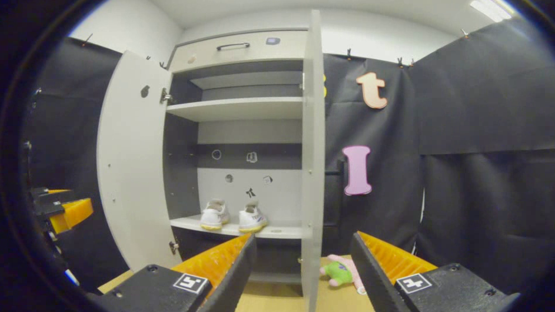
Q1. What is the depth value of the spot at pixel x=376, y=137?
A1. I'd say 0.959 meters.

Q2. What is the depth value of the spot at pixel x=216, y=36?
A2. I'd say 0.542 meters.

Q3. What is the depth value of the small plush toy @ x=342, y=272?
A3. I'd say 0.591 meters.

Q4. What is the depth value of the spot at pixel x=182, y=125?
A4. I'd say 0.692 meters.

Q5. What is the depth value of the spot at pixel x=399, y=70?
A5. I'd say 0.958 meters.

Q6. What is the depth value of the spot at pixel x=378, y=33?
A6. I'd say 1.013 meters.

